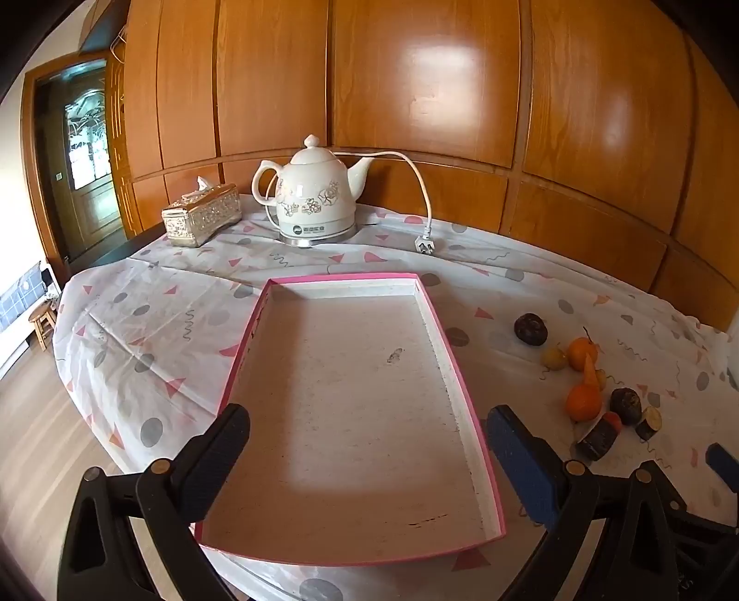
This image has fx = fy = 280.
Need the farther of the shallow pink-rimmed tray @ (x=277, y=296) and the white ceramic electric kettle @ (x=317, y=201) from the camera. The white ceramic electric kettle is the more distant one.
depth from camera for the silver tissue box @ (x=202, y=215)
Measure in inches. 19.5 inches from the camera.
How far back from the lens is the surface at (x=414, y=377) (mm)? It's 249 millimetres away.
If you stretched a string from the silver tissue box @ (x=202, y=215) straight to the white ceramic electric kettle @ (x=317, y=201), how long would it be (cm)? The distance is about 27.5 centimetres.
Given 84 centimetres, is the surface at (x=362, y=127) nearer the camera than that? Yes.
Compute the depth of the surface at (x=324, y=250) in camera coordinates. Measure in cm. Depth: 45.5 centimetres.
